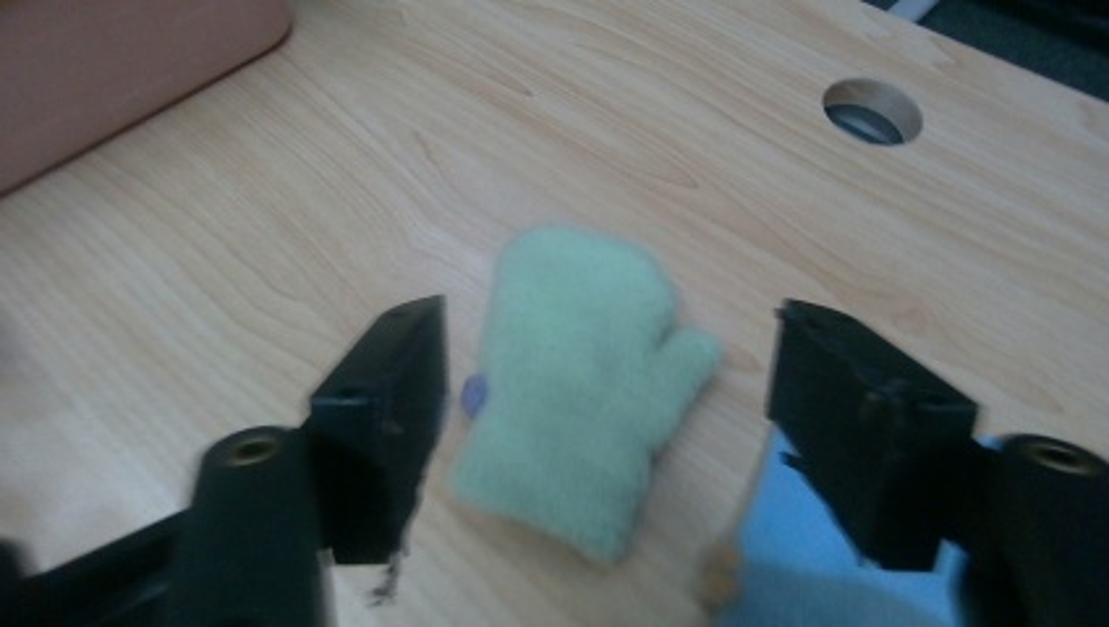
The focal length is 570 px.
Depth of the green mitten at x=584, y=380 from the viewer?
about 19.5 cm
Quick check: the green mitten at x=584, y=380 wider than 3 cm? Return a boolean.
true
